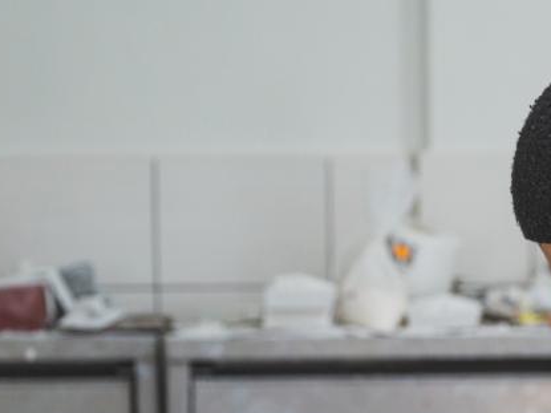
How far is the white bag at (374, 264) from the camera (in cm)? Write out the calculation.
Opposite edges: (403, 161), (378, 332)
Physical size ≈ 20.4 cm
Apparent size = sqrt((403 - 378)^2 + (332 - 161)^2) = 173 px
Focal length ≈ 2800 px
Distance from the camera = focal length * physical size / apparent size = 2800 * 20.4 / 173 = 330.2 cm
